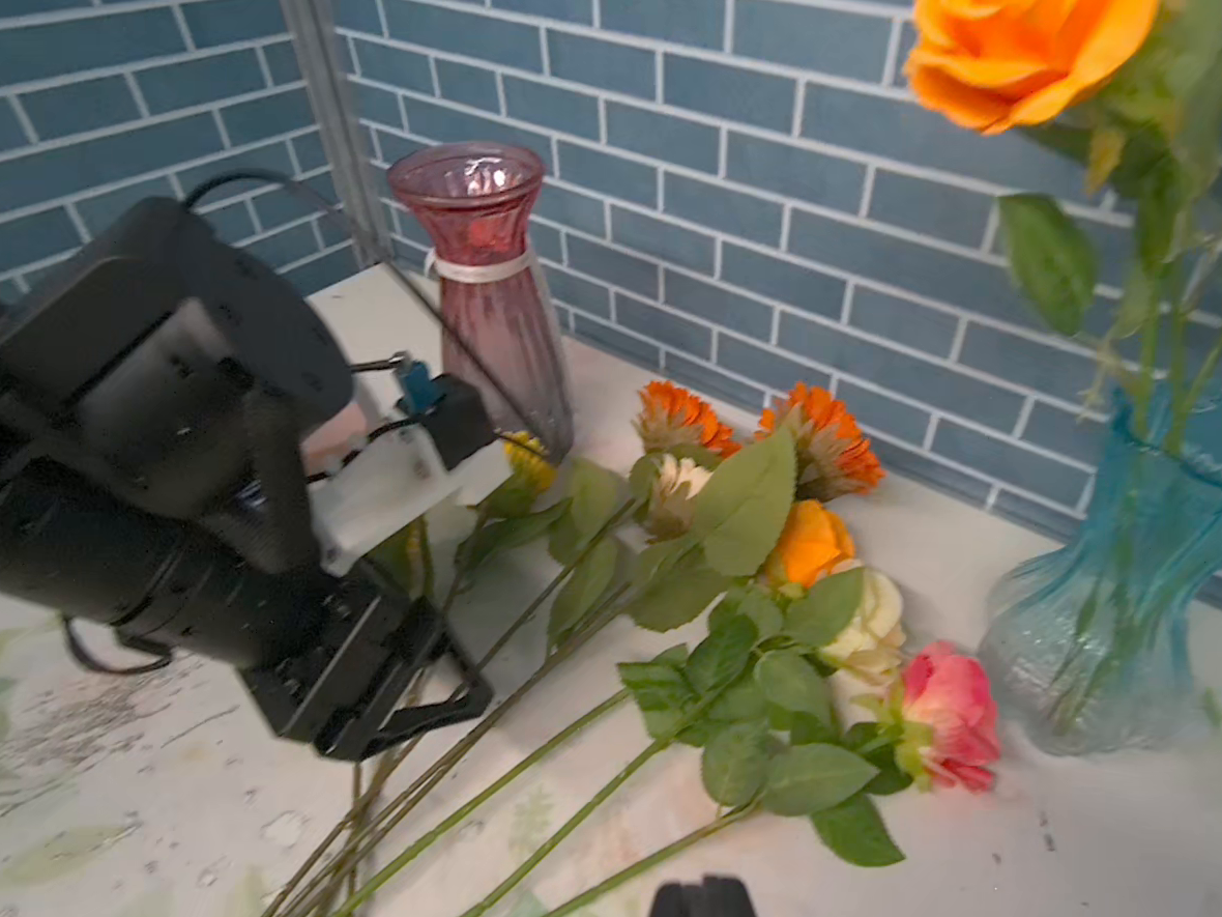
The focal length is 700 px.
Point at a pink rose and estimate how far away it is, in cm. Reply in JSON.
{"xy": [947, 748], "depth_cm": 38.9}
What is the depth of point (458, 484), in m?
0.283
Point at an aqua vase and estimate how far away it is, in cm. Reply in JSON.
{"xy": [1084, 639], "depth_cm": 36.9}
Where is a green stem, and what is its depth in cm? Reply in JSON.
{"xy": [622, 878], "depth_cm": 36.6}
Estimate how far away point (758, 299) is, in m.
0.618
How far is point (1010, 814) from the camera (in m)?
0.396
